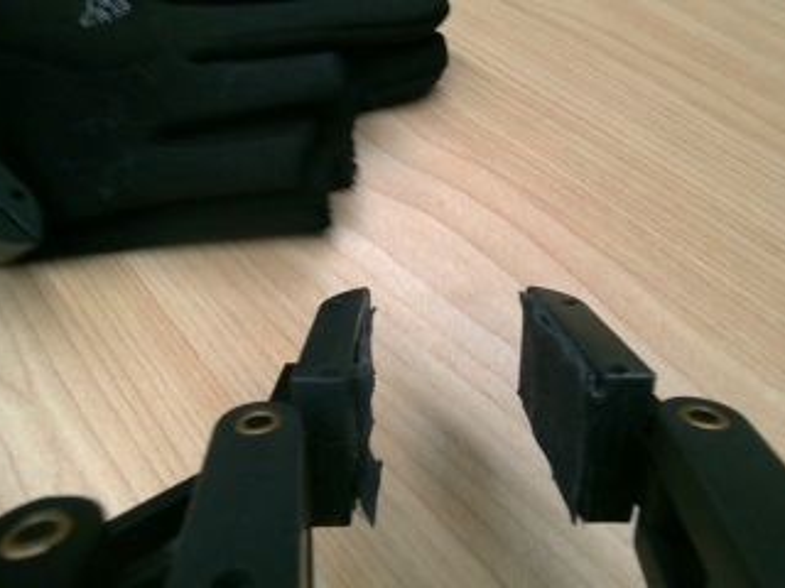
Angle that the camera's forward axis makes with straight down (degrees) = 28°
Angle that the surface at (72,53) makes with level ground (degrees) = 13°
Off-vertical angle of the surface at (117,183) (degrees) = 47°
